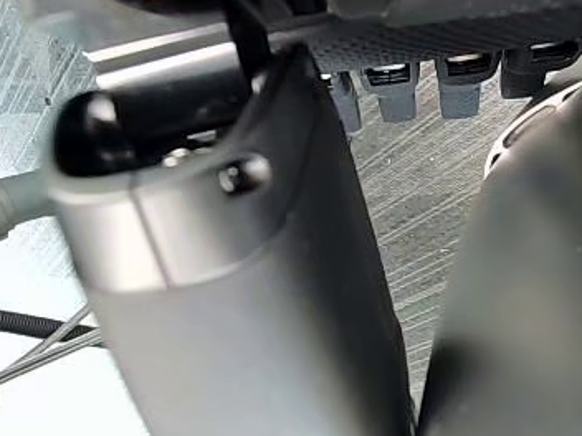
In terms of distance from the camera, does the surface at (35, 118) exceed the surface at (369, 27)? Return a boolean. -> True
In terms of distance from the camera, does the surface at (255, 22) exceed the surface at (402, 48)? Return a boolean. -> False
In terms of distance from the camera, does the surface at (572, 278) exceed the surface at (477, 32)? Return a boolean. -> False
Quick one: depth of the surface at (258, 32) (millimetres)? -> 66mm.
